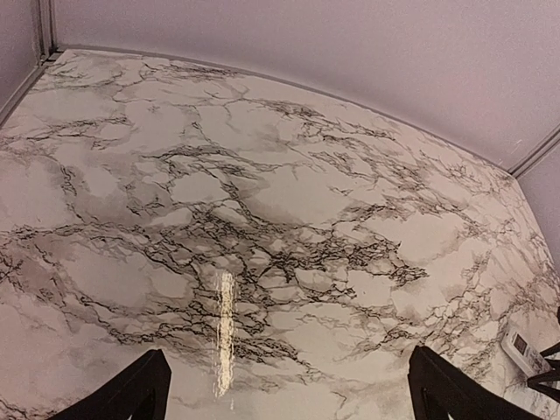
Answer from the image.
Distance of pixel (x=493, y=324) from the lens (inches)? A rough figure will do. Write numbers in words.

Thirteen inches

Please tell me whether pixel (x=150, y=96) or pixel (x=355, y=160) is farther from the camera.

Pixel (x=355, y=160)

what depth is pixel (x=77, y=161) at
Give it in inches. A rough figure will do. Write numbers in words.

Ten inches

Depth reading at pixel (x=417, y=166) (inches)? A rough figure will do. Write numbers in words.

Eighteen inches

